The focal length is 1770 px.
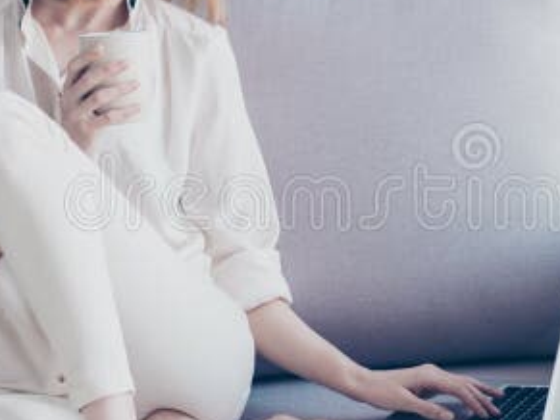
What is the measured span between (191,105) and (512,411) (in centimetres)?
54

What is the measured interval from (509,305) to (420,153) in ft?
0.74

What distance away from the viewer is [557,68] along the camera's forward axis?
2323 millimetres

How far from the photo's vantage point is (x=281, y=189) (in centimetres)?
228

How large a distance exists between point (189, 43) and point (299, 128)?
0.19 meters

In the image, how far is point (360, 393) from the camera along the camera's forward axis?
2.08 metres

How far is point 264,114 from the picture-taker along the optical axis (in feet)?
7.53

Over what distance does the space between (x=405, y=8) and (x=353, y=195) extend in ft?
0.87

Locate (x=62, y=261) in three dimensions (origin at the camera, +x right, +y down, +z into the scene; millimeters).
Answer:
(-226, 53, 1855)

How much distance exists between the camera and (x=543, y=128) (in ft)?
7.51

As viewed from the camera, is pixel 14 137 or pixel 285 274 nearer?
pixel 14 137

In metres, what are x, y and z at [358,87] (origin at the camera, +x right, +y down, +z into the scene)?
(0.10, -0.16, 2.29)

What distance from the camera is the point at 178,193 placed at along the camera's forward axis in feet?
7.14

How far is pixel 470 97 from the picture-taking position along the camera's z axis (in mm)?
2280

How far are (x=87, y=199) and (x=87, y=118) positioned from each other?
0.29 ft

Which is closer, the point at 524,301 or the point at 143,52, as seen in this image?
the point at 143,52

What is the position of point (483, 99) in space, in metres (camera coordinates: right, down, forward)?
(0.26, -0.14, 2.28)

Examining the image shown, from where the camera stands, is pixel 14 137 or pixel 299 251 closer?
pixel 14 137

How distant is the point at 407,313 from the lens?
2.26 meters

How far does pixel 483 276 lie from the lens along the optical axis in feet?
7.38

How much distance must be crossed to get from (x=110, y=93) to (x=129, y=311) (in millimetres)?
256
